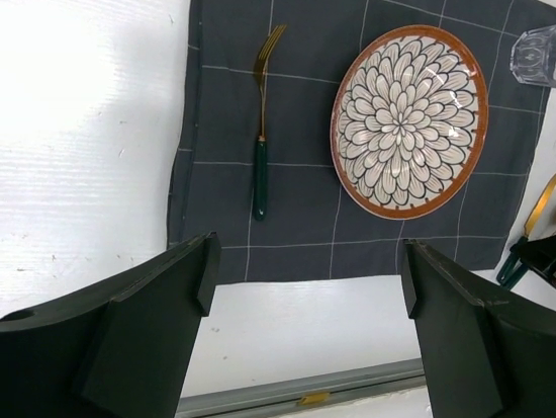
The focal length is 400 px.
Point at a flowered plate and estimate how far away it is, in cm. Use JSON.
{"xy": [409, 124], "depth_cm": 45.6}
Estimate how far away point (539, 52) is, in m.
0.469
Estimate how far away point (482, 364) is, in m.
0.079
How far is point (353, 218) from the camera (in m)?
0.461
